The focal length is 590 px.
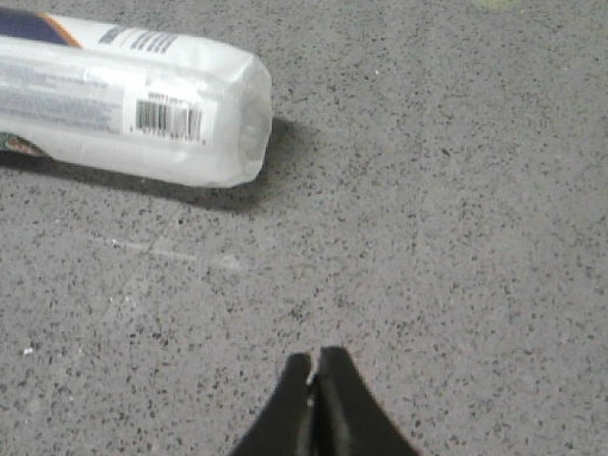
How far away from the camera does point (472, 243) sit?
29.2cm

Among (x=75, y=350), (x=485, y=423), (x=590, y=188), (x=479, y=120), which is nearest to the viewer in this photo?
(x=485, y=423)

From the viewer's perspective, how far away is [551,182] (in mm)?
316

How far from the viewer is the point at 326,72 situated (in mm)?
376

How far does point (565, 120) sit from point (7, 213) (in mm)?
314

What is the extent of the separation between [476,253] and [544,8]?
0.23m

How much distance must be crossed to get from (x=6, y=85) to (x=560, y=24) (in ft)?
1.13

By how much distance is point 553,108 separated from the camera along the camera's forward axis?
1.153ft

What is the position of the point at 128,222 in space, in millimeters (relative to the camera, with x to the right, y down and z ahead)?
(-90, -3, 305)

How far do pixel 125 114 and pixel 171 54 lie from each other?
35mm

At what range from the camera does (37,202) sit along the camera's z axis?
0.31 meters

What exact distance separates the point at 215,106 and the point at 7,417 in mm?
157

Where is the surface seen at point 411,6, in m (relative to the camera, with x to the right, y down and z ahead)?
(0.077, -0.157, 0.419)

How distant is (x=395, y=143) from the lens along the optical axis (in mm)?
336

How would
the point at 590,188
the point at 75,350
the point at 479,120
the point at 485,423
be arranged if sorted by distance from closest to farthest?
the point at 485,423 → the point at 75,350 → the point at 590,188 → the point at 479,120

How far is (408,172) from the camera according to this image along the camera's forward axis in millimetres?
322

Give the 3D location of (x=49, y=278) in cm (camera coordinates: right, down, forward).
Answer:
(-12.2, 2.4, 28.5)

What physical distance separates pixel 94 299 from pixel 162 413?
0.07 meters

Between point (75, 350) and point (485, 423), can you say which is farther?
point (75, 350)

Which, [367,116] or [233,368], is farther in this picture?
[367,116]

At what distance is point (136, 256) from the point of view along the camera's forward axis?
292 millimetres

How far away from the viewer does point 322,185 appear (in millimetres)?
318

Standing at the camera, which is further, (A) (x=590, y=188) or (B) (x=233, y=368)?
(A) (x=590, y=188)
